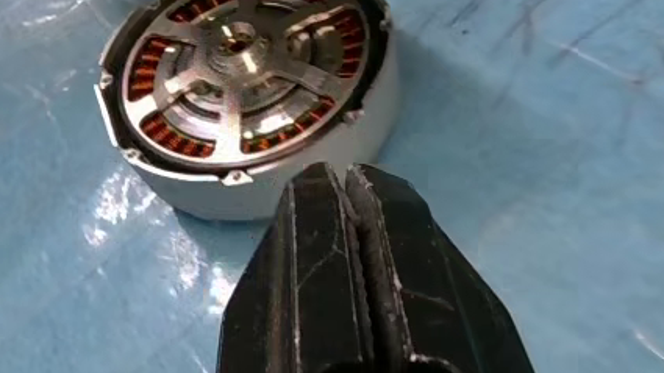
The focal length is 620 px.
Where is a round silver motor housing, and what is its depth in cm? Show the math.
Location: (258, 74)
Edges: (122, 152), (386, 10)
Span in the image = sqrt((386 - 122)^2 + (152 - 10)^2) = 300 px
Real span ≈ 8.7 cm
Depth = focal length * real span / span in the image = 620 * 8.7 / 300 = 18.0 cm
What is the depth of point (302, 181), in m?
0.09
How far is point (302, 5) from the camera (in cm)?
19.4
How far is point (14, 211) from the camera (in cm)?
22.0
